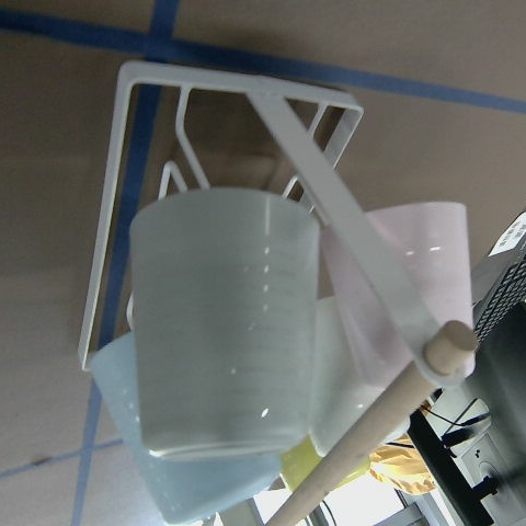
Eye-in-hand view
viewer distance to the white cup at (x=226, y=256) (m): 0.17
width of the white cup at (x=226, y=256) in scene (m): 0.06
